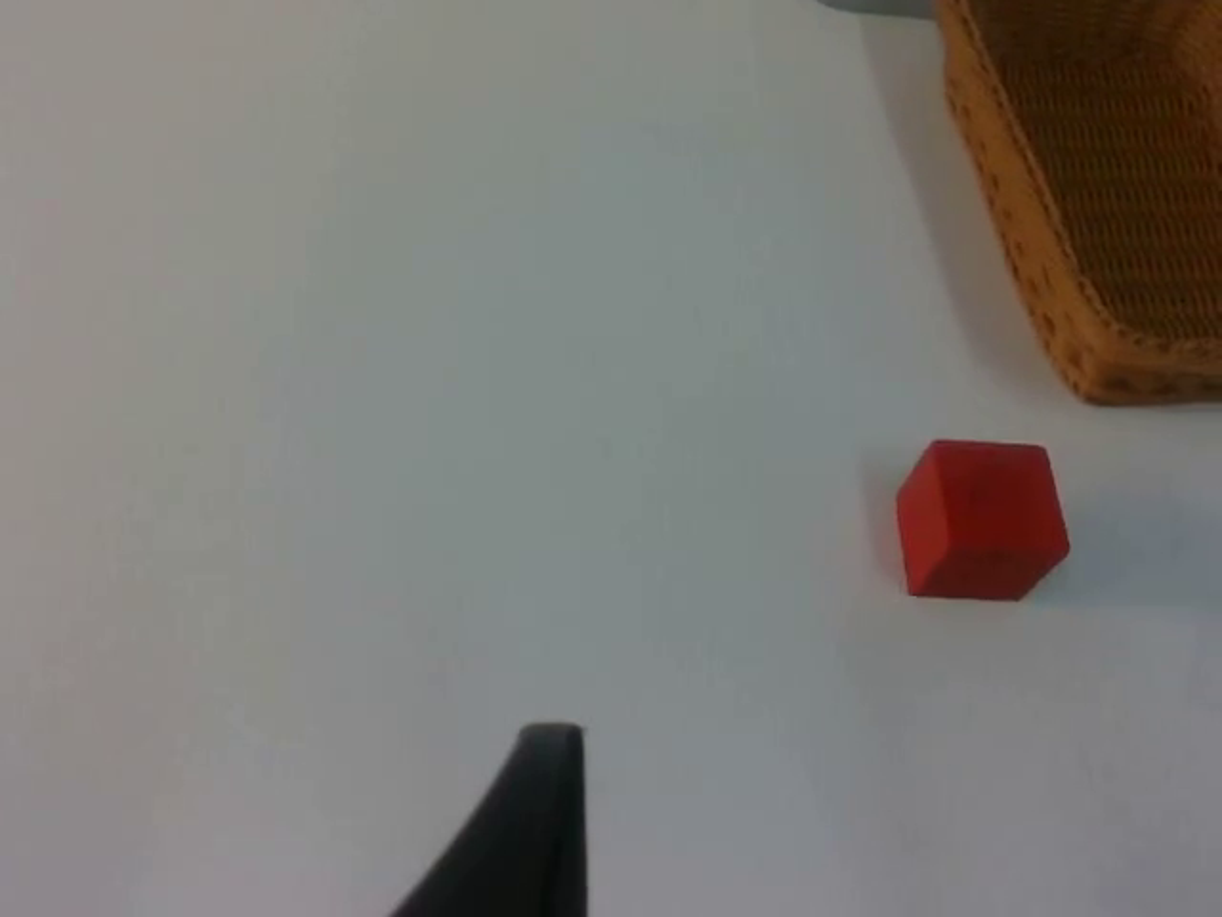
Is the red cube small enough across to fit a 2.9 centimetres opening? (yes/no)
Answer: No
distance camera the red cube
Measure in centimeters. Tell me briefly.
Answer: The red cube sits about 45.5 centimetres away.
Find the depth of the basket. Measure in centimeters. Tell me briefly.
Answer: 66.2 centimetres from the camera.
